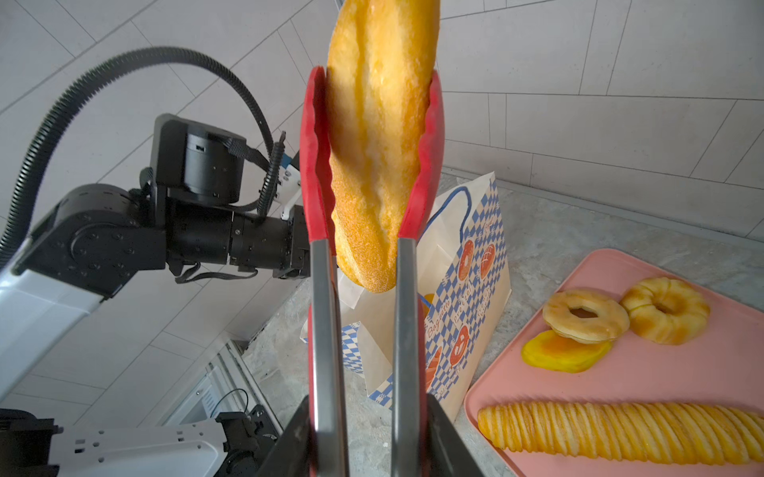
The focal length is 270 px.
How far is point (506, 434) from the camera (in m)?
0.381
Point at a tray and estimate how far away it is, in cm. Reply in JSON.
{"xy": [645, 371], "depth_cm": 38.1}
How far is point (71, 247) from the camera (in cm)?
19.5
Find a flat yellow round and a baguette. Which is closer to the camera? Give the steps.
Flat yellow round: at (564, 350), depth: about 39.7 cm
Baguette: at (620, 429), depth: about 34.0 cm
Compare the depths: 34.0 < 39.7
Answer: baguette
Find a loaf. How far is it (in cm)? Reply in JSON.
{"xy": [381, 144], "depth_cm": 11.6}
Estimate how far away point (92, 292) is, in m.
0.211
